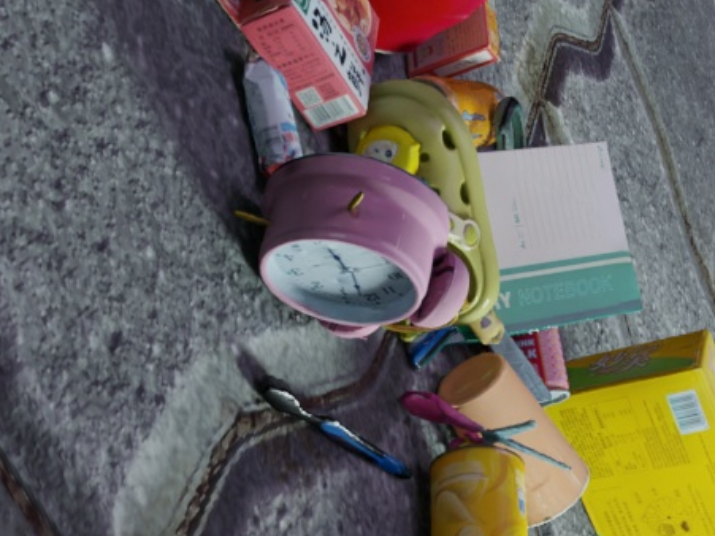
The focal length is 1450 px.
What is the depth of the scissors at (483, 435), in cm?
103.2
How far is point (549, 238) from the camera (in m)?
1.17
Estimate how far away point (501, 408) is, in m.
1.07
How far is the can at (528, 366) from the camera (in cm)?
119.5
